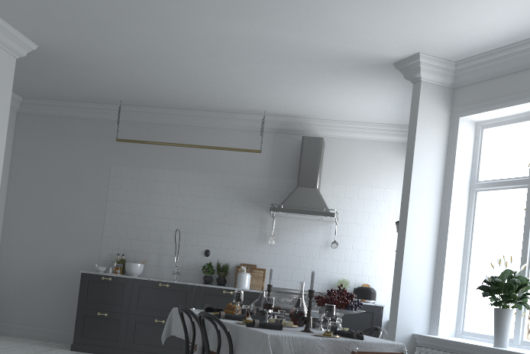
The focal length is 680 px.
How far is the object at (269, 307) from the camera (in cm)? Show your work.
Endpoints: (269, 296), (267, 322)
True size ≈ 19.0 cm
Apparent size = √((269 − 267)² + (322 − 296)²) = 26 px
Depth = focal length × true size ÷ apparent size = 680 × 19.0 ÷ 26 = 496.9 cm
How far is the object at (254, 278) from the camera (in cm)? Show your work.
Endpoints: (234, 278), (265, 278)
True size ≈ 41.4 cm
Apparent size = 265 − 234 = 31 px
Depth = focal length × true size ÷ apparent size = 680 × 41.4 ÷ 31 = 908.1 cm
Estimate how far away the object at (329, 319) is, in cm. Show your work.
Endpoints: (330, 303), (331, 334)
True size ≈ 21.4 cm
Apparent size = √((331 − 330)² + (334 − 303)²) = 31 px
Depth = focal length × true size ÷ apparent size = 680 × 21.4 ÷ 31 = 469.4 cm
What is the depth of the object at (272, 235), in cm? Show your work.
Endpoints: (273, 217), (273, 245)
True size ≈ 36.9 cm
Apparent size = 245 − 217 = 28 px
Depth = focal length × true size ÷ apparent size = 680 × 36.9 ÷ 28 = 896.1 cm
